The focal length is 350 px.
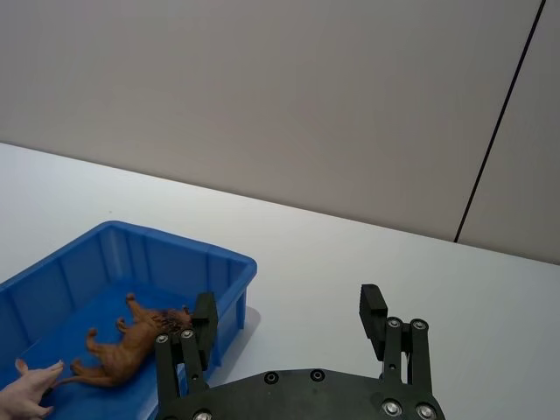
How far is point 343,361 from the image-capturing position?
317mm

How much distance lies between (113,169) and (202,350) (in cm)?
61.0

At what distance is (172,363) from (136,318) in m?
0.20

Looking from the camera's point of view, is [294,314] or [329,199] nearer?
[294,314]

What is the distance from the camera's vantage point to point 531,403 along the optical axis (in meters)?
0.29

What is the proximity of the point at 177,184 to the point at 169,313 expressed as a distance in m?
0.35

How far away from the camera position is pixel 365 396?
0.10 metres

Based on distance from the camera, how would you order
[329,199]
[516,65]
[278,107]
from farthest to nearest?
[329,199] > [278,107] > [516,65]

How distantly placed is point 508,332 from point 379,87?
328mm

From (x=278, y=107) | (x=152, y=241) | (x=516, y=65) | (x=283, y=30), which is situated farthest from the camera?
(x=278, y=107)

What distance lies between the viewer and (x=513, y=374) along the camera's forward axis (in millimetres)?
314

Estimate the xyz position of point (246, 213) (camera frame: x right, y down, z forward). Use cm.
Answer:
(-5.1, 0.6, 54.5)

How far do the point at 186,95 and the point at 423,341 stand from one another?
528 mm

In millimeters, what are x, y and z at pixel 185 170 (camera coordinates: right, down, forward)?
(-168, -73, 624)

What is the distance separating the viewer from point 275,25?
1.539 feet

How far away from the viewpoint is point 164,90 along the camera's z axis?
1.864 ft

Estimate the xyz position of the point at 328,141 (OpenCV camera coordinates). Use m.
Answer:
(0.074, -0.103, 0.513)

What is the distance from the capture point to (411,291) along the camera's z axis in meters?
0.41

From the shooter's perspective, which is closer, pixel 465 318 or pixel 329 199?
pixel 465 318

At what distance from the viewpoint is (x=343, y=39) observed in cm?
44.9

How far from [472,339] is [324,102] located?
0.35 meters

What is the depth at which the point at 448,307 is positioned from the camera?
387 millimetres

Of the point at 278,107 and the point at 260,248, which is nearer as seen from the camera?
the point at 260,248
